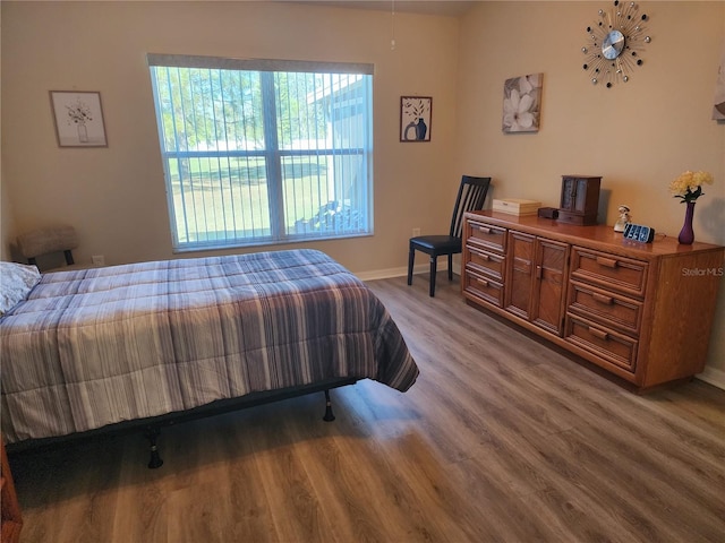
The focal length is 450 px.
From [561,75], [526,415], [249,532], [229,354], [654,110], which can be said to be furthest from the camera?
[561,75]

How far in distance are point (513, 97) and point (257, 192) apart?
2417 mm

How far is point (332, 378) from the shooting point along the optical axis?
2234mm

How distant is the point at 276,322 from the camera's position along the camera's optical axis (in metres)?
2.04

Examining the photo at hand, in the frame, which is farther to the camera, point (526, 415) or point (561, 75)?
point (561, 75)

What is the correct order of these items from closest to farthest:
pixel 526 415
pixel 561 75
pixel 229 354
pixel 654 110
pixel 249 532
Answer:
pixel 249 532 → pixel 229 354 → pixel 526 415 → pixel 654 110 → pixel 561 75

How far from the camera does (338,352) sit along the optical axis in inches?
85.4

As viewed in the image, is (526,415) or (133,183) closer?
(526,415)

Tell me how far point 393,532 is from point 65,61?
3.87m

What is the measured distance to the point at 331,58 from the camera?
4094 millimetres

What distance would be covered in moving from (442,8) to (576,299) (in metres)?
3.05

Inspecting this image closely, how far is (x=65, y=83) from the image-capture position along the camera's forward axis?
3.41m

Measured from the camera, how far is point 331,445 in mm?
2127

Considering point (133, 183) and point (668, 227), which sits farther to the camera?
point (133, 183)

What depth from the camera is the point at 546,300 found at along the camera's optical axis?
3020mm

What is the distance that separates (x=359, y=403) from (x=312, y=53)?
313cm

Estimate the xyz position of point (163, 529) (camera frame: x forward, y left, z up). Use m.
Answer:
(1.66, 0.74, -0.96)

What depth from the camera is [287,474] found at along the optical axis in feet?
6.36

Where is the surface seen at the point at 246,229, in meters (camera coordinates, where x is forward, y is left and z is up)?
(4.20, 1.09, 0.40)

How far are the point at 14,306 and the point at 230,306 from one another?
958 mm

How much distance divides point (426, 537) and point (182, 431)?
131 cm

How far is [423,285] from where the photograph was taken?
4480mm

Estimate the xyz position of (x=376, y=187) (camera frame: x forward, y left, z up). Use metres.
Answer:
(4.55, -0.14, 0.86)
